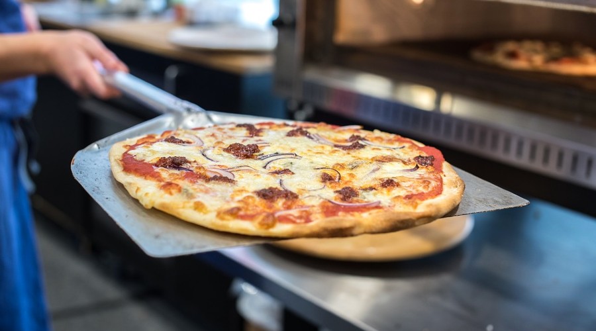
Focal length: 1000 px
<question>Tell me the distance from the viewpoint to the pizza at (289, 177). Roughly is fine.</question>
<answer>964 millimeters</answer>
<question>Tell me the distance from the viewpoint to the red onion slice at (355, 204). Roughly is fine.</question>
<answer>920 millimeters</answer>
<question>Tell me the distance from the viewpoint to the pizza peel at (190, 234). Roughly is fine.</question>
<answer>877 millimeters</answer>
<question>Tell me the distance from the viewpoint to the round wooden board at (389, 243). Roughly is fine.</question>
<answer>1244 millimeters</answer>
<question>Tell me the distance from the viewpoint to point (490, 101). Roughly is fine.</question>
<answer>1340 millimeters</answer>
